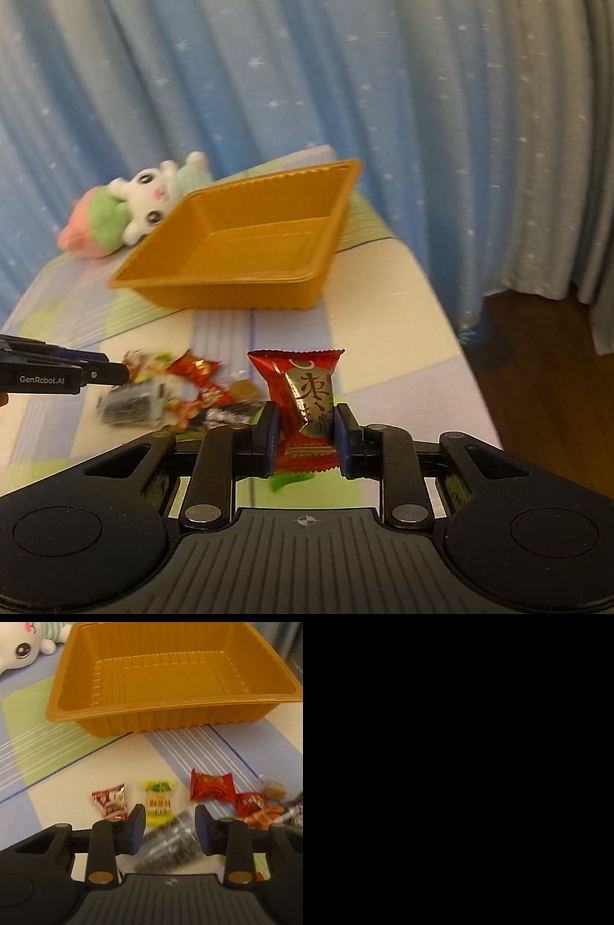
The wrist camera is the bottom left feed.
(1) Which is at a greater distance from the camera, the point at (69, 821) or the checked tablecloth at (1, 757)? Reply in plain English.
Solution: The checked tablecloth at (1, 757) is the more distant one.
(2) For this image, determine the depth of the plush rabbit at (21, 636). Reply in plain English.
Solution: Roughly 30.1 cm from the viewpoint.
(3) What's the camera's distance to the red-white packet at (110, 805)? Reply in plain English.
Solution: Somewhere near 21.8 cm.
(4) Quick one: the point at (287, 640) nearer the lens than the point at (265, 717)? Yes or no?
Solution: no
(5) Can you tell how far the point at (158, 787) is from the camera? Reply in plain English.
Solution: Somewhere near 23.3 cm.
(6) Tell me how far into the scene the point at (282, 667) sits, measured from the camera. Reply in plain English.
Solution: Its depth is about 23.8 cm.
